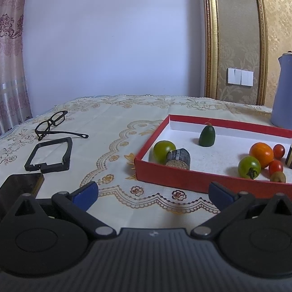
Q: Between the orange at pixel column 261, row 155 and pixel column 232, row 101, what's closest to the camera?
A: orange at pixel column 261, row 155
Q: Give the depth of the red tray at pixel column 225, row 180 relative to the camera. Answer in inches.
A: 6.8
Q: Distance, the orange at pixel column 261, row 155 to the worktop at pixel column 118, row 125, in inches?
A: 12.6
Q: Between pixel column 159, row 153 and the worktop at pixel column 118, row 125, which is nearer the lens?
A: pixel column 159, row 153
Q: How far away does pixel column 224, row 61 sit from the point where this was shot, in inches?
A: 30.0
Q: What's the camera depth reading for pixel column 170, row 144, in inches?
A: 9.7
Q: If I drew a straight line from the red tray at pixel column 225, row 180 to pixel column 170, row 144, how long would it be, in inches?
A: 4.0
